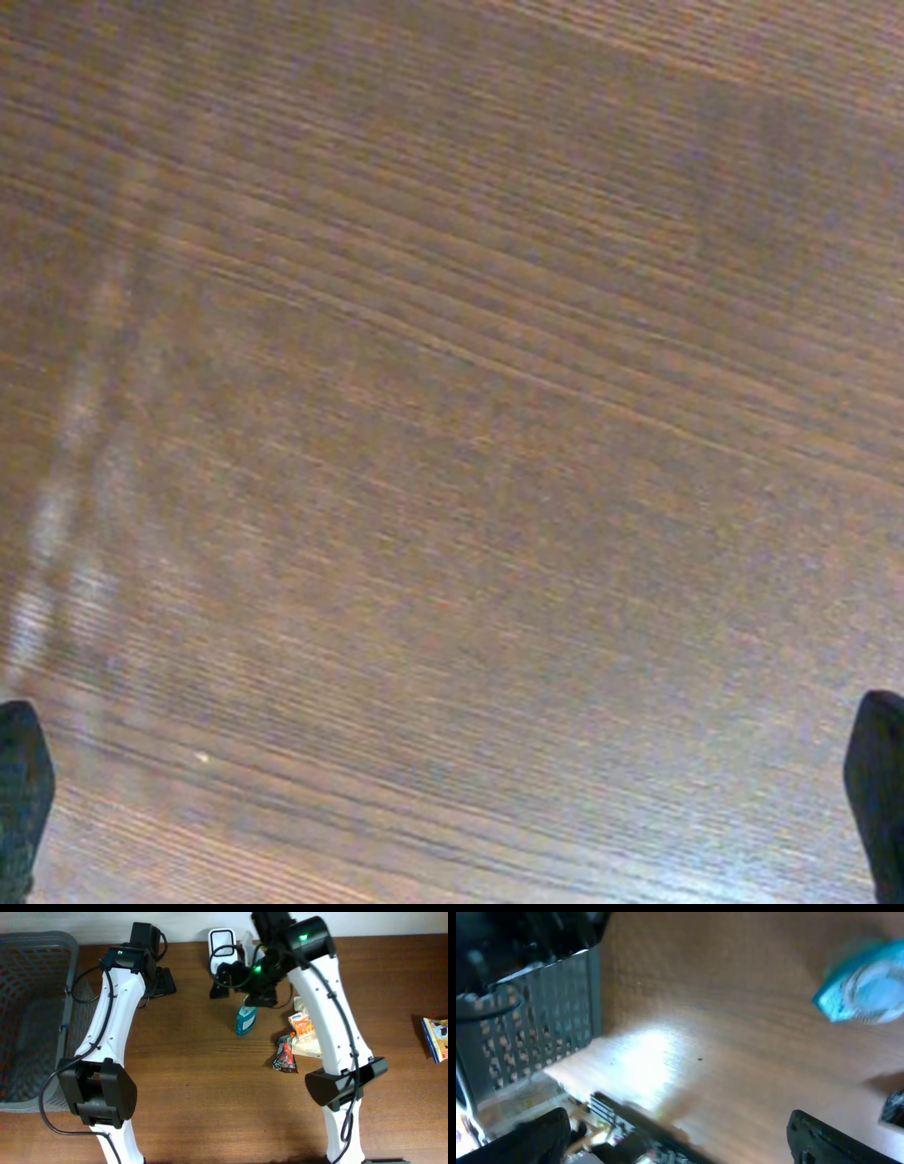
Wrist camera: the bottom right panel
[request] In the camera on the hand, the teal bottle @ [862, 985] is how much up or down from the gripper center line in cm? Answer in JSON. Count up as positive.
[reply] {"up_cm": 4.5}
[request] I need to line up with the teal bottle @ [862, 985]. How far sideways in cm? Answer in JSON. Use signs: + is right.
[reply] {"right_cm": 10.4}
[request] How far must I push the gripper forward so the fingertips line up with the teal bottle @ [862, 985] in cm? Answer in JSON.
[reply] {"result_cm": 5.6}
